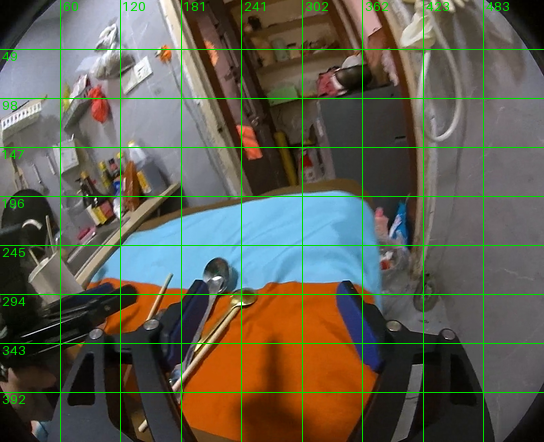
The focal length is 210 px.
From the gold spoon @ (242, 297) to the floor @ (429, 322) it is 94 cm.
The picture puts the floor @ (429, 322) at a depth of 66 cm.
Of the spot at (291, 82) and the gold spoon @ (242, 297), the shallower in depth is the gold spoon @ (242, 297).
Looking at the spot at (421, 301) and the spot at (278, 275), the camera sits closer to the spot at (278, 275).
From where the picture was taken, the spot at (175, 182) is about 79 cm away.
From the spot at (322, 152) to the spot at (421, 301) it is 103 cm.
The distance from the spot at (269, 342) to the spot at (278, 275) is 8 cm.
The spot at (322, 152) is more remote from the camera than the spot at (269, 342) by 110 cm.
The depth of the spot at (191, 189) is 80 cm.
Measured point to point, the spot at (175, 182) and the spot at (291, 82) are 147 cm apart.
